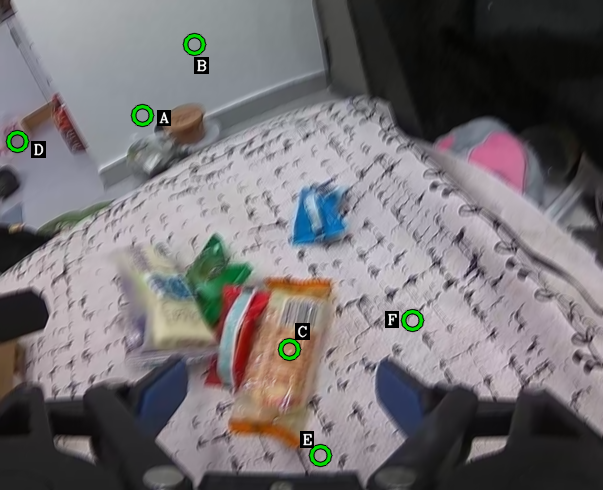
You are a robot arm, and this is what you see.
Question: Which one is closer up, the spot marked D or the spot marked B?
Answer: the spot marked B

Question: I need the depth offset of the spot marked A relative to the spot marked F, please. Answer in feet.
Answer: 3.3 ft

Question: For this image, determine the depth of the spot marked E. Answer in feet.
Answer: 0.7 ft

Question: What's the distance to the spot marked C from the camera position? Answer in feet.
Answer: 0.7 ft

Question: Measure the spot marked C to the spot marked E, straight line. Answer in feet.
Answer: 0.2 ft

